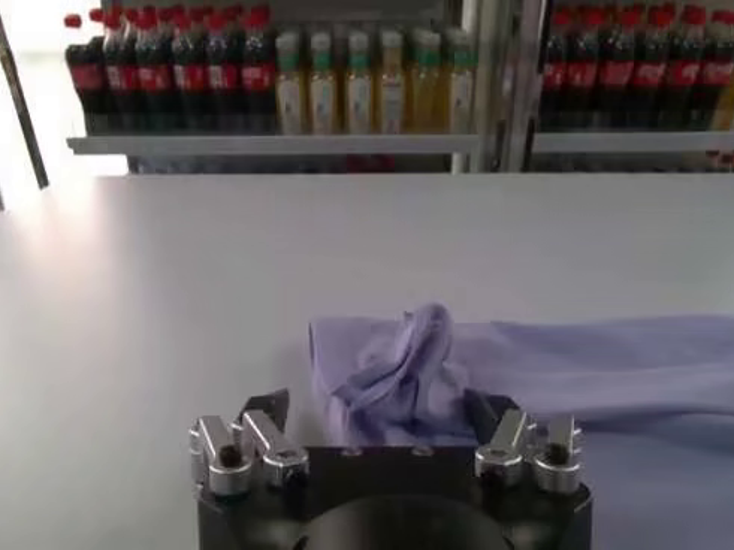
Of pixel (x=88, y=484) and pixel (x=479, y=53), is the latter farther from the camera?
Yes.
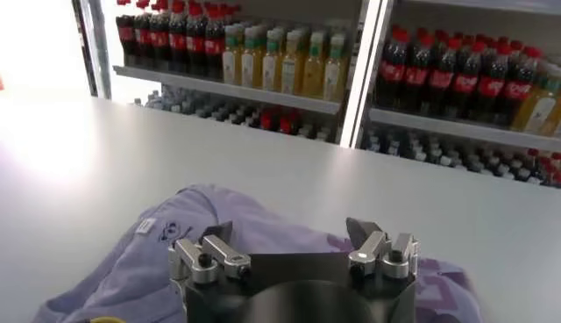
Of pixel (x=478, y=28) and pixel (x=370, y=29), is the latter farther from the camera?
No.
